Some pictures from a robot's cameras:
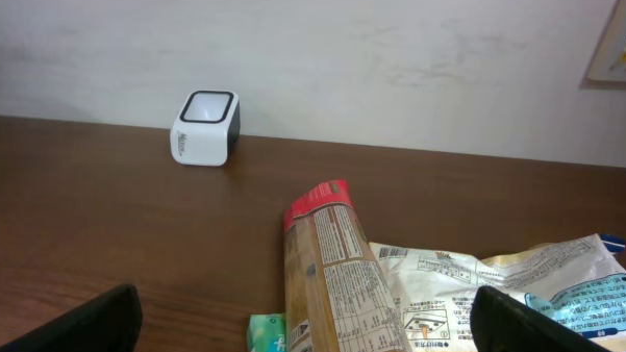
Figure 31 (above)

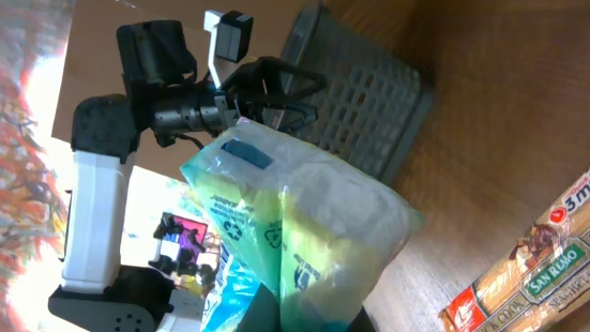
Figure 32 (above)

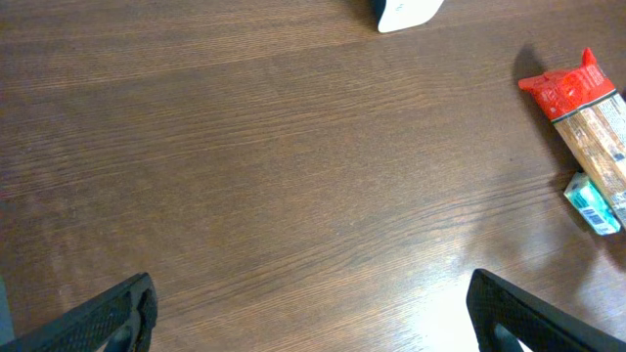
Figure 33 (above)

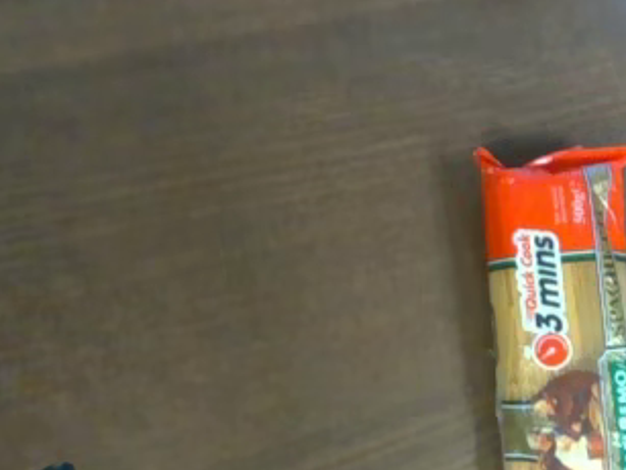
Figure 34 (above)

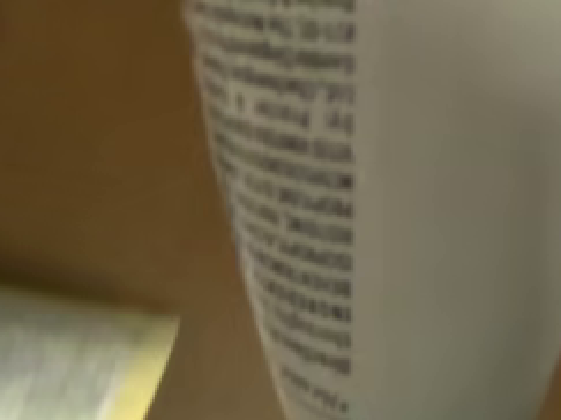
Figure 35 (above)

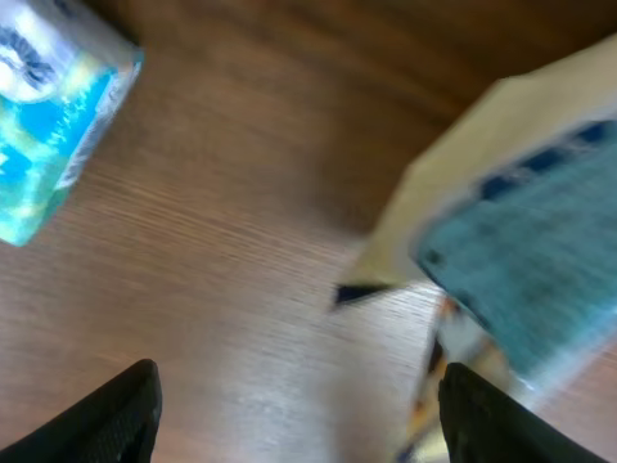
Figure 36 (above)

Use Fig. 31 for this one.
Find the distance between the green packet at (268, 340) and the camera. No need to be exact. The green packet at (268, 340) sits 25cm from the camera.
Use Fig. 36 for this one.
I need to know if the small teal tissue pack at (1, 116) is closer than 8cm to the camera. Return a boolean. false
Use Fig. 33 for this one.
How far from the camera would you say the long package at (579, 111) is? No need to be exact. The range from the camera to the long package at (579, 111) is 42cm.
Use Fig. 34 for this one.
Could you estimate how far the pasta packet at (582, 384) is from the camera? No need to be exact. The z-distance from the camera to the pasta packet at (582, 384) is 33cm.
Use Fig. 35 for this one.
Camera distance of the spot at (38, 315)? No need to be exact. Seen from the camera, the spot at (38, 315) lies at a depth of 36cm.
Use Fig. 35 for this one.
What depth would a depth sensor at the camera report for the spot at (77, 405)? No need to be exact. The z-distance from the camera to the spot at (77, 405) is 33cm.
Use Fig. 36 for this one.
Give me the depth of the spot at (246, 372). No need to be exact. Measured from the camera, the spot at (246, 372) is 22cm away.
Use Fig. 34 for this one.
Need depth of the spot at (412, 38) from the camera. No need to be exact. The spot at (412, 38) is at a depth of 41cm.
